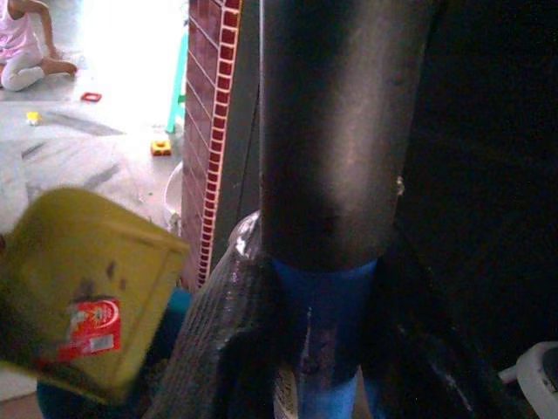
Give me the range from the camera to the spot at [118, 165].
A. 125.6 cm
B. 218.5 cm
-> A
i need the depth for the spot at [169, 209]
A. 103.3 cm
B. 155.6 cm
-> A
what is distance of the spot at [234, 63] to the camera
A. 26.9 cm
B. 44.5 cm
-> B
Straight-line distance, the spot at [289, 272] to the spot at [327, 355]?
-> 2.1 cm
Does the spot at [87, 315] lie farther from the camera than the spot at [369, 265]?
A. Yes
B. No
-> A
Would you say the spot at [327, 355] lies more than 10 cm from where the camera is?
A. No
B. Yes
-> A
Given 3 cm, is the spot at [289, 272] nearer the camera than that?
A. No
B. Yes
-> A
